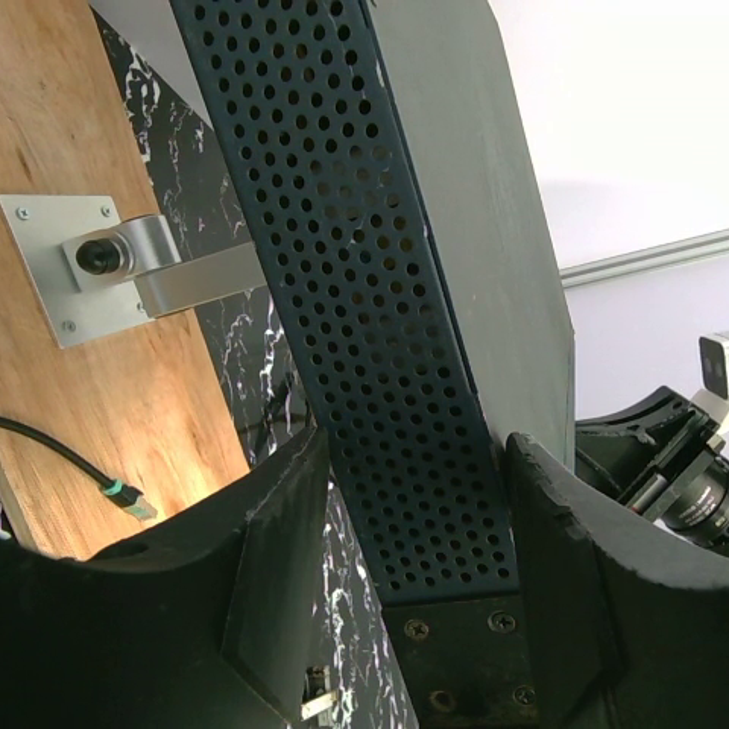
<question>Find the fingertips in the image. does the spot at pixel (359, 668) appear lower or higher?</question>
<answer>lower</answer>
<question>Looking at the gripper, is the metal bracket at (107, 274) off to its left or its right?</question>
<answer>left</answer>
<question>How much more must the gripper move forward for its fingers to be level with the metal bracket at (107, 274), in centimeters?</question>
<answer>22.0</answer>
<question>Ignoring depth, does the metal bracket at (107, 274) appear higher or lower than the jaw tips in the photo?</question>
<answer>higher</answer>
